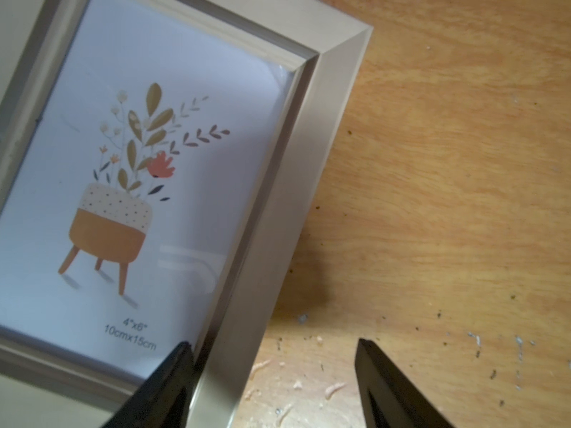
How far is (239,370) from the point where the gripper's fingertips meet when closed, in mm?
18

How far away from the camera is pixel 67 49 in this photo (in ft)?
0.306

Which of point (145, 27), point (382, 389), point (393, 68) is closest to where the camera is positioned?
point (382, 389)

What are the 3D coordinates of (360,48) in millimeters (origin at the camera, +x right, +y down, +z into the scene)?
(33, -71, 112)

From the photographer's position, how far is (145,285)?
98mm

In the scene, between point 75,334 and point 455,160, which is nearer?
point 75,334

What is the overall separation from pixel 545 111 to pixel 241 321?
0.189 m

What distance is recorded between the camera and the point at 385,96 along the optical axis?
12.8cm

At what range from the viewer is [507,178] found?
0.136m

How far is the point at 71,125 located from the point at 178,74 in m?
0.049

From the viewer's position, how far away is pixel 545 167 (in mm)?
140

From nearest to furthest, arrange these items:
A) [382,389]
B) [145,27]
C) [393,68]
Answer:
[382,389] < [145,27] < [393,68]

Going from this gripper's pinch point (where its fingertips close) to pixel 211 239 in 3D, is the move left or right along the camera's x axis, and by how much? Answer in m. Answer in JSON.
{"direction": "left", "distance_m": 0.025}

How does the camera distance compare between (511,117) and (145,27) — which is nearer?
(145,27)

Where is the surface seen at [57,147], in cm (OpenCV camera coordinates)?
(-9.6, -2.6, 9.3)

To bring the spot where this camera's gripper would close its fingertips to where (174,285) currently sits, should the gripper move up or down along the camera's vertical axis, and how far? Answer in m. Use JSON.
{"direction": "up", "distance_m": 0.022}

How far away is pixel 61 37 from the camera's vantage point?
3.64 inches

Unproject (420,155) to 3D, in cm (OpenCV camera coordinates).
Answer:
(6.9, -2.8, 13.0)

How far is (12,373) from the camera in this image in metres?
0.086

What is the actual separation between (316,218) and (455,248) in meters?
0.074

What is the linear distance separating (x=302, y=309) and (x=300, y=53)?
0.363 ft

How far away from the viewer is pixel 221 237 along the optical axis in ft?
0.340

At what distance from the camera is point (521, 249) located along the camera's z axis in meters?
0.136

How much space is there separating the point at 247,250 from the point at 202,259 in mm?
20

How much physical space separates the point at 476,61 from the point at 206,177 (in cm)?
15.2

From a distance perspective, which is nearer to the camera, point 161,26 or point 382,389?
point 382,389

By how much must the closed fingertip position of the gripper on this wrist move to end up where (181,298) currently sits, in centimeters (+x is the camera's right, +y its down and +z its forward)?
(-3.7, -1.6, 0.5)
